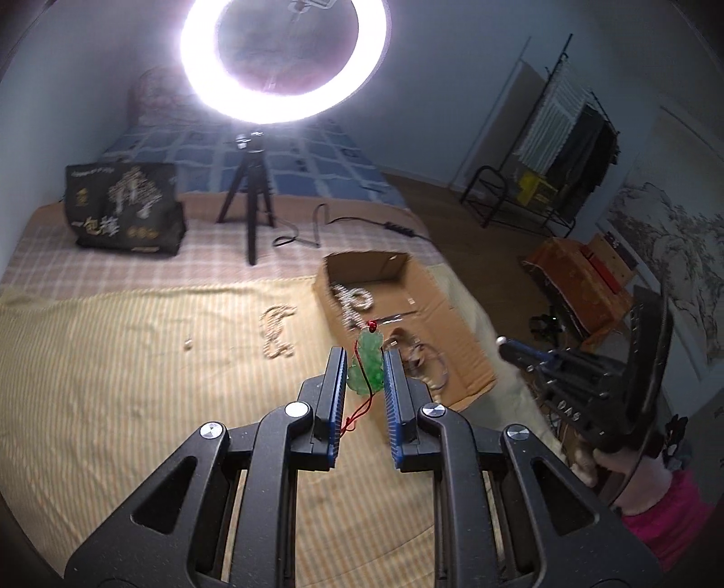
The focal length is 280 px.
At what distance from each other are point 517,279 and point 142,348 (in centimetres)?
171.2

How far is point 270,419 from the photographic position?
7.4cm

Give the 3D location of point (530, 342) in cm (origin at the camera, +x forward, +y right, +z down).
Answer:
(109.8, 77.2, 26.2)

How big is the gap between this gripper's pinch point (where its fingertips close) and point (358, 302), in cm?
28.3

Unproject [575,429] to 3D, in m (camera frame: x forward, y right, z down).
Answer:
(0.131, 0.148, 0.100)

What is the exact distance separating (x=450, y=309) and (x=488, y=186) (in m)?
1.775

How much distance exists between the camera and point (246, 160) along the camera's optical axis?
0.353 metres

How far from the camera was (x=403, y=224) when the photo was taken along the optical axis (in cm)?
68.7

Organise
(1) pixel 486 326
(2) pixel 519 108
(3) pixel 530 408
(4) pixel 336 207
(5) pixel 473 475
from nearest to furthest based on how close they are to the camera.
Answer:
1. (5) pixel 473 475
2. (3) pixel 530 408
3. (1) pixel 486 326
4. (4) pixel 336 207
5. (2) pixel 519 108

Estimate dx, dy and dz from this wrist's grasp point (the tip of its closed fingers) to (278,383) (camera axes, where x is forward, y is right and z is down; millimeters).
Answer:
(172, -98, 80)

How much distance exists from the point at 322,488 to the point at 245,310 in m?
0.246

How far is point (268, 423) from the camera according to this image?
0.235 feet

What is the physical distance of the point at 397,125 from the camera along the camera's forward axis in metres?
1.648

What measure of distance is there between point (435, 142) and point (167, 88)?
1.767m

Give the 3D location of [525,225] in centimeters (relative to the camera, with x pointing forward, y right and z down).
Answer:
(228.9, 154.3, -56.4)

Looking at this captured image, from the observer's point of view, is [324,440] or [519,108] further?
[519,108]

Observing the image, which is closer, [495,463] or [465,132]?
[495,463]

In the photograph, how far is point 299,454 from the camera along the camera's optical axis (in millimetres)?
66

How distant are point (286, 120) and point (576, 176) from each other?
2.282m

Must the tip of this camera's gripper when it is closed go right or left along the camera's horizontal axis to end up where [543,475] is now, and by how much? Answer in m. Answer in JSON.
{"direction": "right", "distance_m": 0.048}

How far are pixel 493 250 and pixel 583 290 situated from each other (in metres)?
0.636

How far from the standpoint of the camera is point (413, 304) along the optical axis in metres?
0.467

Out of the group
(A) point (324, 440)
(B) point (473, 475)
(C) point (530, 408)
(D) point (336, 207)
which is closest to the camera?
(B) point (473, 475)

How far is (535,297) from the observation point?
56.04 inches

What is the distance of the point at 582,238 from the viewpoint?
98.53 inches

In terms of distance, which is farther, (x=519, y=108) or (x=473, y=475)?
(x=519, y=108)

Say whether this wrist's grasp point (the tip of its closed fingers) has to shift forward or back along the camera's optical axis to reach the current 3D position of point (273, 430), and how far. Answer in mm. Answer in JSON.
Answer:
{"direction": "back", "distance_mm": 62}
